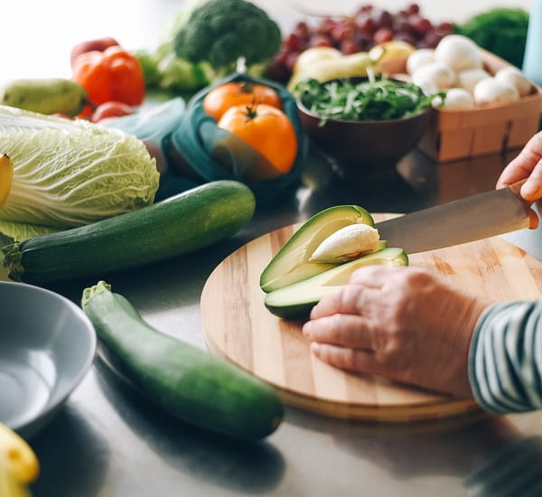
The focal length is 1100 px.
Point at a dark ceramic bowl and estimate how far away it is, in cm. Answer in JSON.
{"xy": [364, 143], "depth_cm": 120.2}
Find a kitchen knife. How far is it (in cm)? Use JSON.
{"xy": [460, 221], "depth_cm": 105.4}
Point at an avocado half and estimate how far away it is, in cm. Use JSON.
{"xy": [326, 284], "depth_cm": 97.5}
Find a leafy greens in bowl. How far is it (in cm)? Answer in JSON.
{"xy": [363, 98], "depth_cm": 121.1}
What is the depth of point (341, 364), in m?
0.912
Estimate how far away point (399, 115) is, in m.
1.219
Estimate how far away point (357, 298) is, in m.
0.906
